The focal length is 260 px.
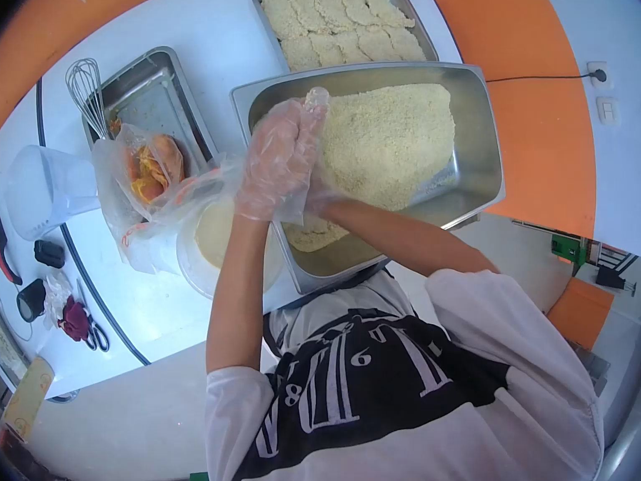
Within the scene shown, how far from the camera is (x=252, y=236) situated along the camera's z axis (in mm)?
287

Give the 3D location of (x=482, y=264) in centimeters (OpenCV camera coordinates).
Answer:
(19.9, 3.0, 26.8)

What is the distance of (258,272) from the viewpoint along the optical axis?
0.305m

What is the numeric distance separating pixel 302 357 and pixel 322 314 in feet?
0.443

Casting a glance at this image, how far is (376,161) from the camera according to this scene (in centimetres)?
46.6

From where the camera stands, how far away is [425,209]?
1.828 feet

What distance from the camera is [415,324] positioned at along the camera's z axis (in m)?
0.335

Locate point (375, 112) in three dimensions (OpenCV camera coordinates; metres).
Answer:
(0.107, -0.259, 0.461)

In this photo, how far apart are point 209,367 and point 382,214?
1.023ft

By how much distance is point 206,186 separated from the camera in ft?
1.178

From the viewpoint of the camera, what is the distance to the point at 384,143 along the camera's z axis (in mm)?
458

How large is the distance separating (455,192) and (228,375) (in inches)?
26.08

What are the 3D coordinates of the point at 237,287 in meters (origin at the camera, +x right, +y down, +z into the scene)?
(-0.097, 0.055, 0.286)

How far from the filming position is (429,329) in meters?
0.305

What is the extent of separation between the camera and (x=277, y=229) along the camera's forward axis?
357 mm

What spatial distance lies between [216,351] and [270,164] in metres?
0.238
